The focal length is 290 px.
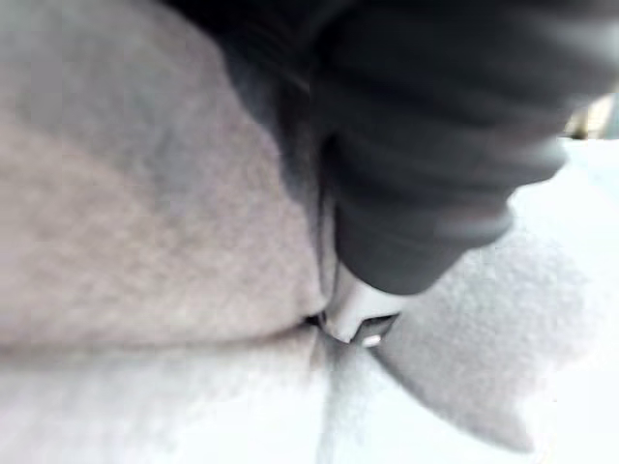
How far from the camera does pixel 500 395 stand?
0.257ft

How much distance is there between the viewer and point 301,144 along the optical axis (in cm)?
6.4

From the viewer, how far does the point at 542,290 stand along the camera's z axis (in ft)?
0.250

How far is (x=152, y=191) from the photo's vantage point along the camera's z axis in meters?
0.049

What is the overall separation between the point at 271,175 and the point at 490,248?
0.064 m

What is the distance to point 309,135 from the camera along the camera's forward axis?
65 mm

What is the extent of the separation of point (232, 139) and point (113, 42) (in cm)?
2.1

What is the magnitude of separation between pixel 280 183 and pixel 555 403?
9.3cm

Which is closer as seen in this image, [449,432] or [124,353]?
[124,353]

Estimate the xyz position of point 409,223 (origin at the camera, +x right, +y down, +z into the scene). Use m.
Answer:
(0.018, -0.003, 0.055)

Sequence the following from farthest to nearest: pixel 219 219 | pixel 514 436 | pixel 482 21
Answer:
1. pixel 514 436
2. pixel 219 219
3. pixel 482 21

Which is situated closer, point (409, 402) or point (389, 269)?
point (389, 269)

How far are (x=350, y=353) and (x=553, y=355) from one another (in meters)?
0.053

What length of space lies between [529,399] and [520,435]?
0.011 metres

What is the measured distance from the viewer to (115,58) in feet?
0.138

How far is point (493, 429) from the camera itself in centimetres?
8.2

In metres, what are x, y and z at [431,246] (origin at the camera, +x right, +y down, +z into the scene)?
(0.023, 0.001, 0.058)

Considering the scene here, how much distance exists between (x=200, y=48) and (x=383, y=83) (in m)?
0.031

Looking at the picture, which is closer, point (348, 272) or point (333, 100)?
point (333, 100)

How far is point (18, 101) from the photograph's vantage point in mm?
37

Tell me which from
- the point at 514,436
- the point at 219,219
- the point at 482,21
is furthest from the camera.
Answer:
the point at 514,436

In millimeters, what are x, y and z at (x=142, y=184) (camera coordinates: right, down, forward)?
(-28, -9, 48)

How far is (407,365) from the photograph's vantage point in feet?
0.283
